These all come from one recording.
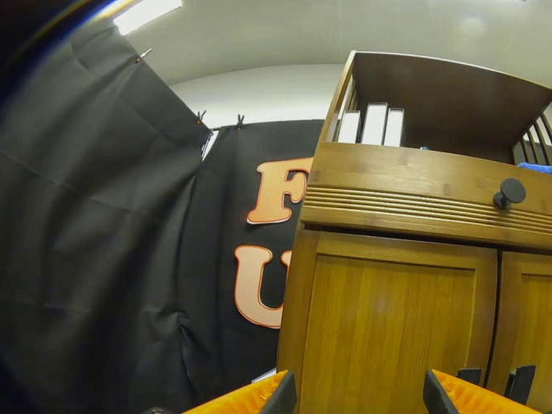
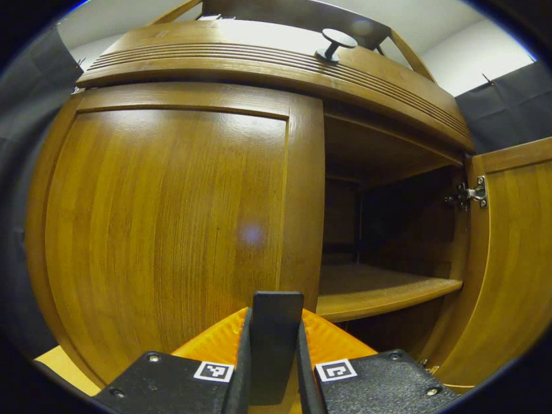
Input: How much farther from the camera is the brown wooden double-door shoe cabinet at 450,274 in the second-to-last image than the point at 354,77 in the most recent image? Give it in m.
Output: 0.066 meters
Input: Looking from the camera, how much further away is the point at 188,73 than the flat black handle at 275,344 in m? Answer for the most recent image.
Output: 0.044 meters
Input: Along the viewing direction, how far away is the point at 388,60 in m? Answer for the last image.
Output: 0.208 meters
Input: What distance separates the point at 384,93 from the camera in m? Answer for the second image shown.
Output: 0.194 meters
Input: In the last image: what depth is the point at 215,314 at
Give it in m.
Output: 0.149 meters
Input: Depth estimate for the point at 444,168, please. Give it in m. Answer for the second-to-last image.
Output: 0.300 meters
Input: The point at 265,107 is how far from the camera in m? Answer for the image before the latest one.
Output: 2.160 meters
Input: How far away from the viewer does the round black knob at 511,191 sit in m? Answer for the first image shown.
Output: 0.223 meters
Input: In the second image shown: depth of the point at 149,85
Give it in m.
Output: 0.146 meters
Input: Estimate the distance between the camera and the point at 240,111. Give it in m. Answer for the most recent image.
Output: 0.167 meters
